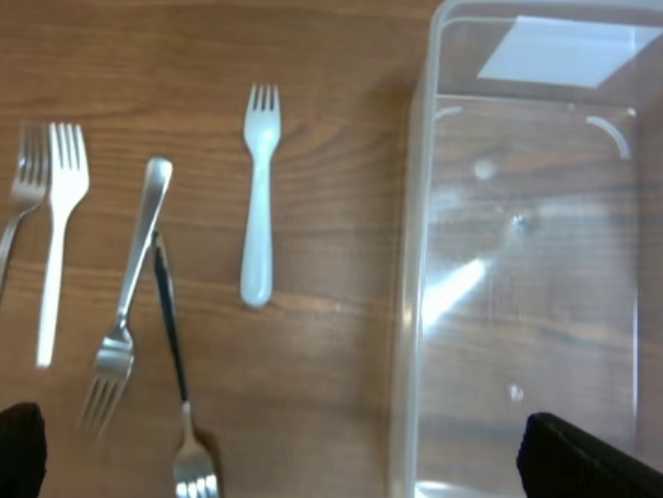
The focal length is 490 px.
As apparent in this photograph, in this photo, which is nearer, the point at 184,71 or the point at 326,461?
the point at 326,461

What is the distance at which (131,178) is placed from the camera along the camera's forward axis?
1.114 feet

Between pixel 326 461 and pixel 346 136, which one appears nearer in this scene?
pixel 326 461

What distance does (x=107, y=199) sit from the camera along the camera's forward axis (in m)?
0.336

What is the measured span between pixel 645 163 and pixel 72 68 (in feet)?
1.382

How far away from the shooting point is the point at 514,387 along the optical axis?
1.115ft

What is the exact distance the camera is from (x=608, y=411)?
34.2cm

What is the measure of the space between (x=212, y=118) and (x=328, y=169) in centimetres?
9.2

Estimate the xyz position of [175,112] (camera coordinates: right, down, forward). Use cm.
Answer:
(-11.4, -10.0, 34.8)

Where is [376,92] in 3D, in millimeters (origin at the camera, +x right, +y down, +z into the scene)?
(32, -113, 360)

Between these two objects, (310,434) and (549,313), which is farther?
(549,313)

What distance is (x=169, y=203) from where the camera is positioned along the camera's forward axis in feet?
1.113

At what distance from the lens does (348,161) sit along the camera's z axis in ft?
1.155

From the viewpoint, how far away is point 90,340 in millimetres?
323

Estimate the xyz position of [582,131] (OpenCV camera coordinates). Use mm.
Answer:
(178, -84, 367)

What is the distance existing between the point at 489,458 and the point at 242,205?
0.784 feet

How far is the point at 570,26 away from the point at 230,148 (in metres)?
0.220

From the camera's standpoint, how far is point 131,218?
336 millimetres

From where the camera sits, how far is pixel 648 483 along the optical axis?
0.228 feet

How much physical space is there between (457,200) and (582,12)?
130mm

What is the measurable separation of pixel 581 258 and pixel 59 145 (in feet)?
1.242
